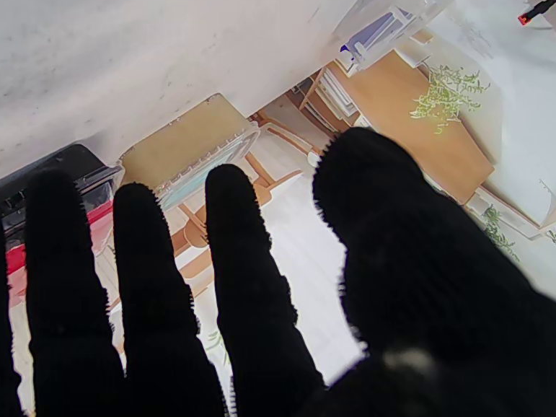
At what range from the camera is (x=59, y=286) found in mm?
92

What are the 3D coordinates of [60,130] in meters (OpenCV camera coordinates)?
(-0.145, -0.052, 0.240)

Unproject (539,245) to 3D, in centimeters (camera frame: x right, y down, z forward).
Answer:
(51.6, 7.4, 91.7)

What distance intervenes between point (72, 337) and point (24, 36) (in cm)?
13.7

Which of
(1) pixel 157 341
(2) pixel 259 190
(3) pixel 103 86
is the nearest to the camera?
(1) pixel 157 341

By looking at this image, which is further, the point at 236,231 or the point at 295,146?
the point at 295,146

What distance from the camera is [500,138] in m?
0.959

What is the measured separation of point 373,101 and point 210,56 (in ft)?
2.076

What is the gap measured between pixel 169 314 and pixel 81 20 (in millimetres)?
151

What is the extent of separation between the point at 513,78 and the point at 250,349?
3.538ft

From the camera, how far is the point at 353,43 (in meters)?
0.564

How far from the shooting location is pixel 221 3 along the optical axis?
26.1 centimetres

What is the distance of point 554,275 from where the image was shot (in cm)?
90.5

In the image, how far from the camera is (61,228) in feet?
0.332

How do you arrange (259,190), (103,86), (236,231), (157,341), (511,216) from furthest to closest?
(511,216)
(259,190)
(103,86)
(236,231)
(157,341)

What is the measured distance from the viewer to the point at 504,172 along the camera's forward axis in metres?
0.945

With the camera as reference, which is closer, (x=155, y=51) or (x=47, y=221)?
(x=47, y=221)

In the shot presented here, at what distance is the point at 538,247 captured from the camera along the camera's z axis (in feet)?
3.008

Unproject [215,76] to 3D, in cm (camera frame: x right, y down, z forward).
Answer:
(-6.2, -12.8, 37.7)

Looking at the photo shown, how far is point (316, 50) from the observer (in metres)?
0.593

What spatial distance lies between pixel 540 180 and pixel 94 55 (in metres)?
1.001

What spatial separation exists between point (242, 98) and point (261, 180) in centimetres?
21.2

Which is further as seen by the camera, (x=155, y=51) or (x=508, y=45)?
(x=508, y=45)
